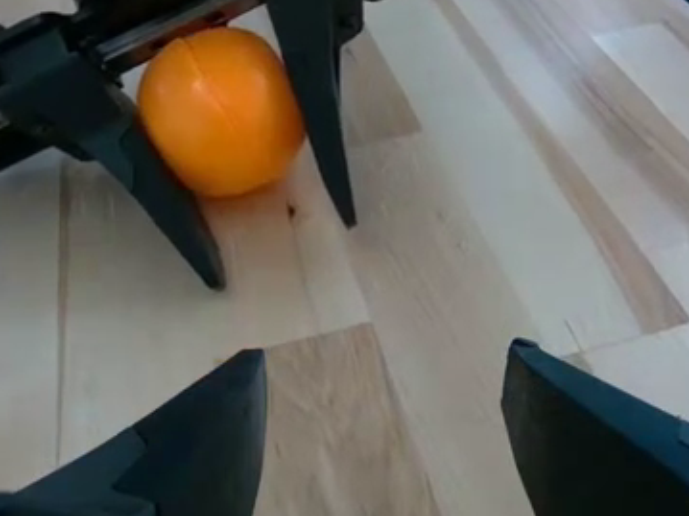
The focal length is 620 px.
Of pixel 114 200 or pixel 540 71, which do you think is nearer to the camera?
pixel 114 200

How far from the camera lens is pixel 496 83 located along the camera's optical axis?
258 millimetres

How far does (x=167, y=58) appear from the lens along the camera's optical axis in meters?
0.178

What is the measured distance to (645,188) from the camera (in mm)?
219

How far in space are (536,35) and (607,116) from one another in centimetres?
5.9

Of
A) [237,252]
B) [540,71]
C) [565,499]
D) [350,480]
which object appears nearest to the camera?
[565,499]

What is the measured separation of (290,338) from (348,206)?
0.044 metres

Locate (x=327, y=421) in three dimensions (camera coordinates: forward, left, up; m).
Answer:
(0.167, 0.005, -0.044)

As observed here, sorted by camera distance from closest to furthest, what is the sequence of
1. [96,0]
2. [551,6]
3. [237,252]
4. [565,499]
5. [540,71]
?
[565,499] → [96,0] → [237,252] → [540,71] → [551,6]

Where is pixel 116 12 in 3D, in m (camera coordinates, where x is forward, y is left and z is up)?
(0.183, 0.068, 0.073)

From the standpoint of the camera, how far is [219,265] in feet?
0.638

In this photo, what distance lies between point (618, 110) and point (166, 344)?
19.1cm

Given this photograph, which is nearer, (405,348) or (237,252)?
(405,348)

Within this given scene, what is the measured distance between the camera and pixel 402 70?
0.872 ft

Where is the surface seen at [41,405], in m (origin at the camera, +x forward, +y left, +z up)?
(0.171, 0.086, -0.042)

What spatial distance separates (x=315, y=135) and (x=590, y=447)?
127 millimetres

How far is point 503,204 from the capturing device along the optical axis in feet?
0.707

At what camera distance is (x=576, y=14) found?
0.289 meters

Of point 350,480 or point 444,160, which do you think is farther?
point 444,160

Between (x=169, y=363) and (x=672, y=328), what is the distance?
5.79 inches

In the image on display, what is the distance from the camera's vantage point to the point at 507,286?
0.194 m

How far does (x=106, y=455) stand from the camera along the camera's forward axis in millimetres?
66

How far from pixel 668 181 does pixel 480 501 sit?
0.136 m
